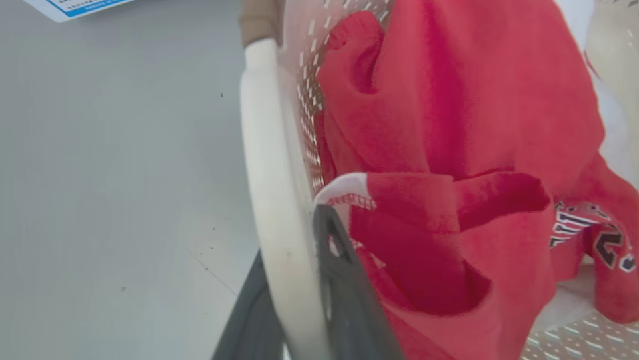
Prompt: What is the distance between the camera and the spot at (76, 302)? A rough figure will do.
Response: 10 in

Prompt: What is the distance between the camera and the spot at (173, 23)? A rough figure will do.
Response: 9 in

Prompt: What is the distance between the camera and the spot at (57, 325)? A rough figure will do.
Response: 10 in

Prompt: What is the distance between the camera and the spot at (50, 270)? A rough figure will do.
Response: 10 in

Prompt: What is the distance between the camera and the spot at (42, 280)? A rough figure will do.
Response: 10 in

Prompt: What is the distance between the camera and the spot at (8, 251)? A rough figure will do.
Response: 10 in

